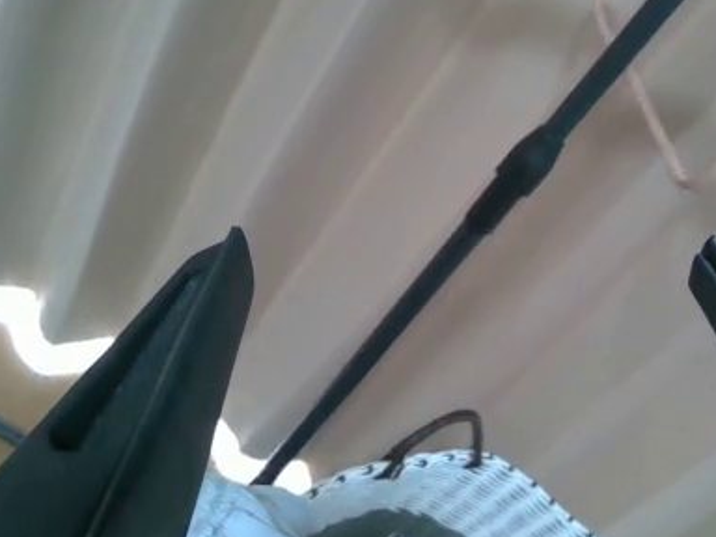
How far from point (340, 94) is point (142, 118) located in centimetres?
24.5

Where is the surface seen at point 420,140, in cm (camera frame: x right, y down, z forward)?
(7.7, -15.3, 73.0)

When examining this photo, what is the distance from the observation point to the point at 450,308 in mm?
868

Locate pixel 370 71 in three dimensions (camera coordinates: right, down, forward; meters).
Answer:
(0.017, -0.225, 0.707)

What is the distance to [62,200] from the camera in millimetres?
908

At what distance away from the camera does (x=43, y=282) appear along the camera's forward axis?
988 millimetres

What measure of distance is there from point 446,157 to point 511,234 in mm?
136

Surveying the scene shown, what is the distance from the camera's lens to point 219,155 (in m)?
0.819

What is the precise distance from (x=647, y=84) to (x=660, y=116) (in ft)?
0.139

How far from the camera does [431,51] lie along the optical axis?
666 millimetres

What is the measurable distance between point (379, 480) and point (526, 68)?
1.540 feet

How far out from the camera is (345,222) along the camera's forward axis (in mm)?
811

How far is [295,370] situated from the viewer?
988 mm

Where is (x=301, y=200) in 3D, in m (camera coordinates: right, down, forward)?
(-0.070, -0.088, 0.810)

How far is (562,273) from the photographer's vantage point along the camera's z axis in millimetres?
801

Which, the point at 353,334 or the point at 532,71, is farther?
the point at 353,334

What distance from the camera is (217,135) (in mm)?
794

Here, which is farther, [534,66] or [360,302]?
[360,302]

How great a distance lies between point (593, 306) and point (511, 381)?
0.597 ft

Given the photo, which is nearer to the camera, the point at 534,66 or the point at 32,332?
the point at 534,66

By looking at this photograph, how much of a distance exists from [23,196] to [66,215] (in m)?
0.056
